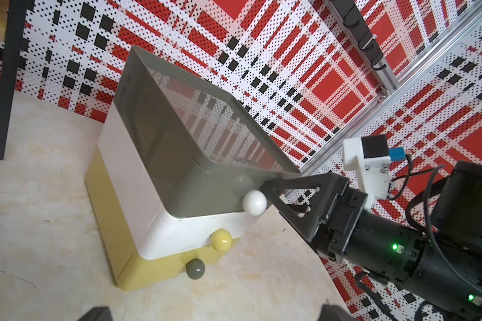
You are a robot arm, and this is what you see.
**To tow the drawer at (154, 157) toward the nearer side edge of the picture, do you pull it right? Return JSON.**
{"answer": "no"}

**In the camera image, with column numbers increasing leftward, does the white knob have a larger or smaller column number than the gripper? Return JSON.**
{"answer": "smaller"}

